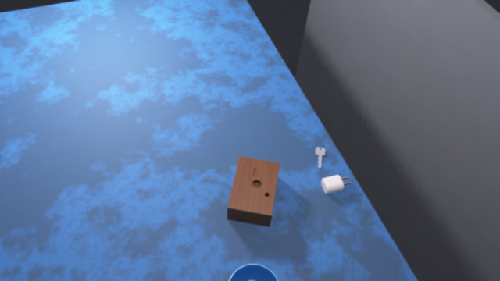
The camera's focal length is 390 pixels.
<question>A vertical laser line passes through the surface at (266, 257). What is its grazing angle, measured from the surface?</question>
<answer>roughly 90 degrees</answer>
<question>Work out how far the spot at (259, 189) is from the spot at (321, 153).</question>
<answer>roughly 18.0 cm</answer>
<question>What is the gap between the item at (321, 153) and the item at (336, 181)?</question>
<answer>roughly 3.1 cm</answer>
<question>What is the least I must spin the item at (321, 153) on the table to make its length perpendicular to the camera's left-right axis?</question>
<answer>roughly 5 degrees</answer>
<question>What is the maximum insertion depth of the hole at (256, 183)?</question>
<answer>roughly 1.0 cm</answer>
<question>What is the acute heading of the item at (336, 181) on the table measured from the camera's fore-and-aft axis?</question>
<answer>roughly 69 degrees</answer>
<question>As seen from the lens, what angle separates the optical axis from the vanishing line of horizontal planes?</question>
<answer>roughly 54 degrees</answer>
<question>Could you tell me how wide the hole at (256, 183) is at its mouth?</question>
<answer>roughly 1.6 cm</answer>
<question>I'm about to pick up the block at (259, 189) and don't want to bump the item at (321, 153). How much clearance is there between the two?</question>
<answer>roughly 8.7 cm</answer>
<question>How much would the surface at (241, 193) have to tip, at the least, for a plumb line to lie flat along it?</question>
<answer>roughly 90 degrees</answer>
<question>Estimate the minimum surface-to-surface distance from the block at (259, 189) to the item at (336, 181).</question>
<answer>roughly 8.6 cm</answer>
